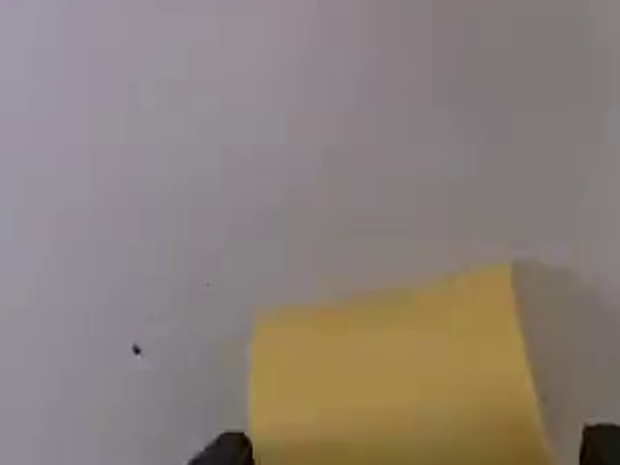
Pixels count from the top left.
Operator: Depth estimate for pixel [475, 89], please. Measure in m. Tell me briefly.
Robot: The camera is 0.09 m from pixel [475, 89].
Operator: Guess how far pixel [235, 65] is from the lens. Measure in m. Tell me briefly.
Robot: The depth is 0.09 m.
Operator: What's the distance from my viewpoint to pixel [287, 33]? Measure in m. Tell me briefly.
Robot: It's roughly 0.09 m from the lens.
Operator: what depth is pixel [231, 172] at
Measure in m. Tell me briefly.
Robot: Roughly 0.10 m.
